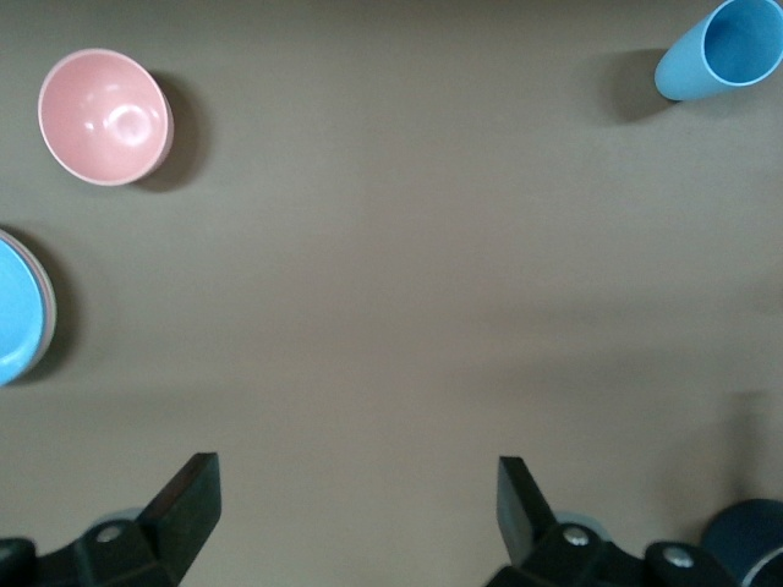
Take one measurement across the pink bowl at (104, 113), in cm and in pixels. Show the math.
True size ≈ 13.8 cm
Edge pixels: (60, 161), (149, 73)
Size in the image = √((149 − 60)² + (161 − 73)²) = 125 px
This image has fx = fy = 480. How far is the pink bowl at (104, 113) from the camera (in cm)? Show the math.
Distance = focal length × true size / size in the image = 480 × 13.8 / 125 = 53.0 cm
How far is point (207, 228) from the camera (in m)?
0.560
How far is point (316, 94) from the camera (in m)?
0.537
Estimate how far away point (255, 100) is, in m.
0.538
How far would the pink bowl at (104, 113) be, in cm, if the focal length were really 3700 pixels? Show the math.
Distance = focal length × true size / size in the image = 3700 × 13.8 / 125 = 408.5 cm
